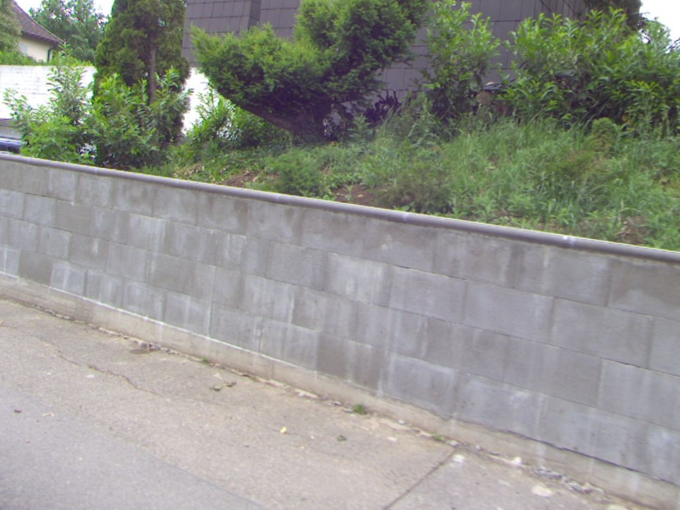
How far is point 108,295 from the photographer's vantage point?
17.6ft

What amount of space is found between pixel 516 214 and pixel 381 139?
1916 mm

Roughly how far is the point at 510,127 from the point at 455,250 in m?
3.44

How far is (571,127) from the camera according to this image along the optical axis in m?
7.05

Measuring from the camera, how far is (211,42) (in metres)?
7.16

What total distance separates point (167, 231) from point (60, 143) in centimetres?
422

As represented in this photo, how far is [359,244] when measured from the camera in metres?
4.01

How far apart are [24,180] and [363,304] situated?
12.6ft

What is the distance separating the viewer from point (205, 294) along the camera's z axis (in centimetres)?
476

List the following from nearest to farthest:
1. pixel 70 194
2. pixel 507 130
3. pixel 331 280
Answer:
pixel 331 280
pixel 70 194
pixel 507 130

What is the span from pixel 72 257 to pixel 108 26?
4229 mm

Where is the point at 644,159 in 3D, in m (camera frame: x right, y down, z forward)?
(2.93, -0.88, 5.91)

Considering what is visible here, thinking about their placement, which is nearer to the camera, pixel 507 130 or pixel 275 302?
pixel 275 302

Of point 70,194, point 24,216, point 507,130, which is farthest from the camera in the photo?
point 507,130

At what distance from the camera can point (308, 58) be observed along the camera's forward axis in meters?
6.99

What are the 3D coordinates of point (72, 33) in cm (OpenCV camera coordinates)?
(-1950, -1569, 4757)

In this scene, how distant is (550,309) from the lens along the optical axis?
10.9 ft

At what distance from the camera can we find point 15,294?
20.2ft

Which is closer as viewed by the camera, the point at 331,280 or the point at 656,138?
the point at 331,280

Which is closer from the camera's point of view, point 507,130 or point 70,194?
point 70,194

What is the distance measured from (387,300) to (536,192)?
2281 millimetres

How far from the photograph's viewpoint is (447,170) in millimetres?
5188

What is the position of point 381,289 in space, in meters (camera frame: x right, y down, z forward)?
(0.26, 0.20, 3.92)
